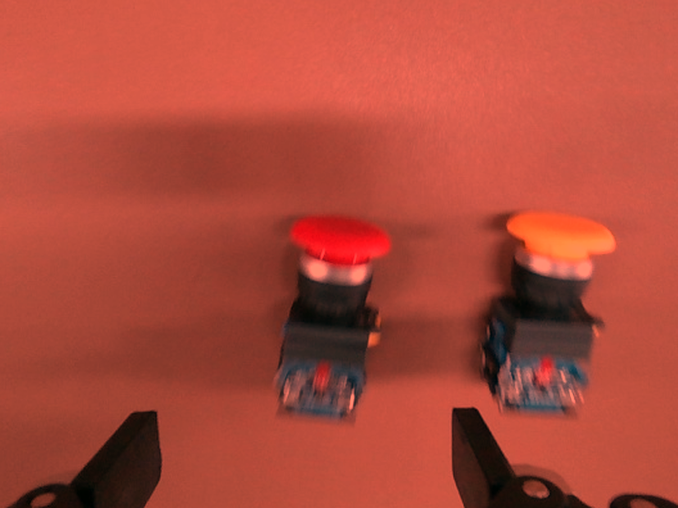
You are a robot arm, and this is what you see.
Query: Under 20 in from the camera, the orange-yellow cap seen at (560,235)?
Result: yes
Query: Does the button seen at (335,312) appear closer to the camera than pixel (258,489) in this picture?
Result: yes
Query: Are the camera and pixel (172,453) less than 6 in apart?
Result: no
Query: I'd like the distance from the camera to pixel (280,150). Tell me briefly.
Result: In camera coordinates, pixel (280,150) has a depth of 8.0 in.
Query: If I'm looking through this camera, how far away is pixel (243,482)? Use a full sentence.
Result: The estimated depth of pixel (243,482) from the camera is 9.5 in.
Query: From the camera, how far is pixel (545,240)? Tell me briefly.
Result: Measured from the camera, pixel (545,240) is 7.2 in away.
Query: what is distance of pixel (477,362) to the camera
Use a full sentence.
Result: From the look of it, pixel (477,362) is 8.9 in from the camera.
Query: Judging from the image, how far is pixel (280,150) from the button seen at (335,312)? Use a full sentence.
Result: Between pixel (280,150) and the button seen at (335,312), the distance is 2.7 in.
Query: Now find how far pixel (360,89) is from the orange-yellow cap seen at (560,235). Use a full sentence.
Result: As the crow flies, the orange-yellow cap seen at (560,235) to pixel (360,89) is 3.7 in.
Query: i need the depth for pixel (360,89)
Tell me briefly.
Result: The camera sees pixel (360,89) at a depth of 7.7 in.
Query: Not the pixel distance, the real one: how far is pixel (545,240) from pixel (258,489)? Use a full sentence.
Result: Measured point to point, pixel (545,240) and pixel (258,489) are 6.9 in apart.
